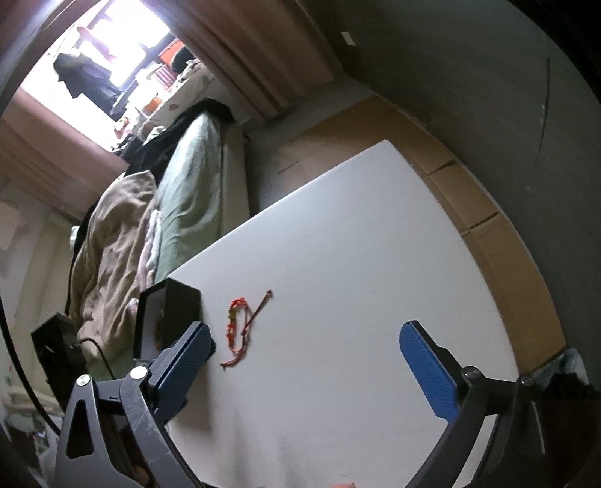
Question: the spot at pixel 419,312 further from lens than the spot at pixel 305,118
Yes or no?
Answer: no

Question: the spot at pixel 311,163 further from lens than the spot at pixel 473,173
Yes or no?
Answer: yes

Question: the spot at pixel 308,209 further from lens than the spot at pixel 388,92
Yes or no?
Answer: no

